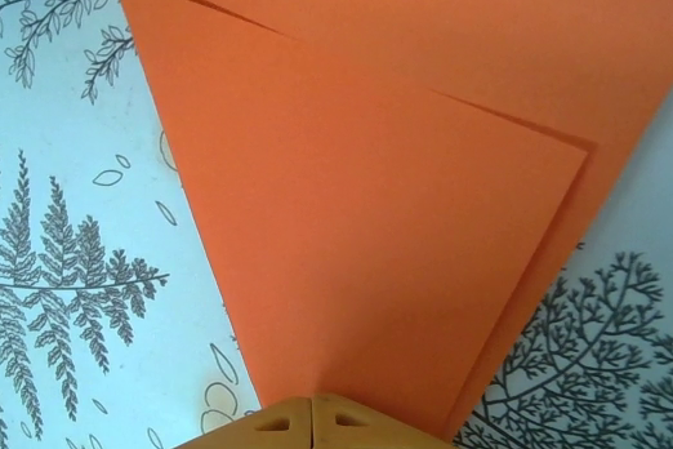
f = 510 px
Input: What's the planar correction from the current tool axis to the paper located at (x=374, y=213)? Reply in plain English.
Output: Move 1.0 cm right and 3.9 cm up.
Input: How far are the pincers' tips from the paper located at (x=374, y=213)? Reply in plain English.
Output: It's 4.1 cm.
